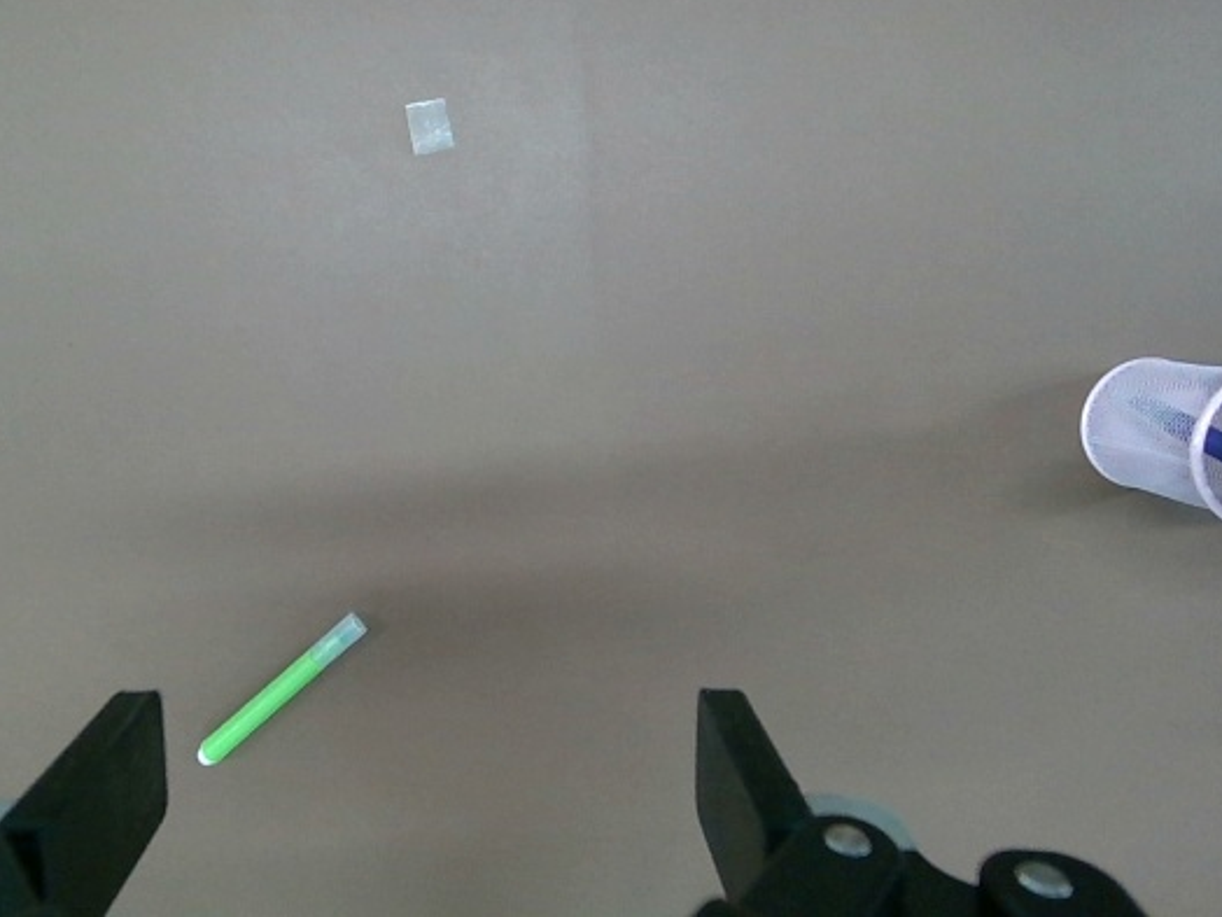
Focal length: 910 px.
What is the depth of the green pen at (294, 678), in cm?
58.0
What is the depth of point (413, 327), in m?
0.545
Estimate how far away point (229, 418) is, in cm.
55.0
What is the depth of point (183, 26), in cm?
52.6
